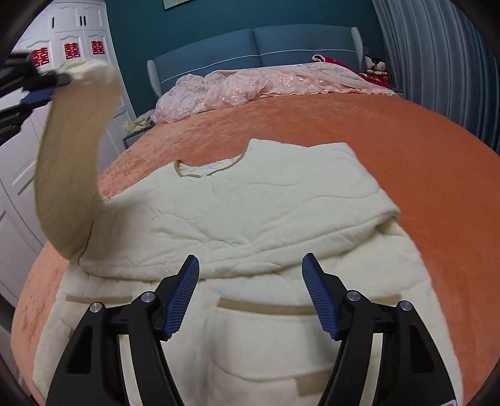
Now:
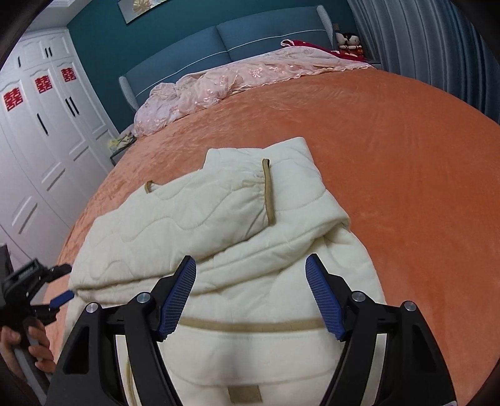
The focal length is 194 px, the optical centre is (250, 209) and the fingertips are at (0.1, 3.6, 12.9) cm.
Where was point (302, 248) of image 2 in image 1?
[364, 233]
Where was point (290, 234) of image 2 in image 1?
[348, 221]
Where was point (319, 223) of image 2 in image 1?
[379, 213]
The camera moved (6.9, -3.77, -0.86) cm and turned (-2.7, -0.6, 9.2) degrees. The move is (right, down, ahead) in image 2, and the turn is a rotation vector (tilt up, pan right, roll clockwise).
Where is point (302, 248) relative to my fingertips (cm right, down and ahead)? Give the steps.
Match in image 1: (364, 233)
Lens distortion: too large to triangulate
Depth ≈ 17.1 cm
Right of the camera = (x - centre x) * depth / focal length = (302 - 250) * 17.1 / 194 = 4.6 cm
Down from the camera = (y - centre y) * depth / focal length = (248 - 209) * 17.1 / 194 = 3.4 cm
From the fingertips = (right, down, depth) - fingertips = (4.6, 3.4, 17.1) - (0.1, 3.6, 12.9) = (4.5, -0.2, 4.2) cm
Would closing now pinch that exact spot? no
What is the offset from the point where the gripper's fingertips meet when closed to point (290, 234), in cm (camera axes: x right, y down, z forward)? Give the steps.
Match in image 1: (348, 221)
Lens distortion: too large to triangulate
Depth ≈ 18.2 cm
Right of the camera = (x - centre x) * depth / focal length = (290 - 250) * 18.2 / 194 = 3.8 cm
Down from the camera = (y - centre y) * depth / focal length = (234 - 209) * 18.2 / 194 = 2.3 cm
From the fingertips = (right, down, depth) - fingertips = (3.8, 2.3, 18.2) - (0.1, 3.6, 12.9) = (3.7, -1.3, 5.3) cm
Would closing now pinch that exact spot? no
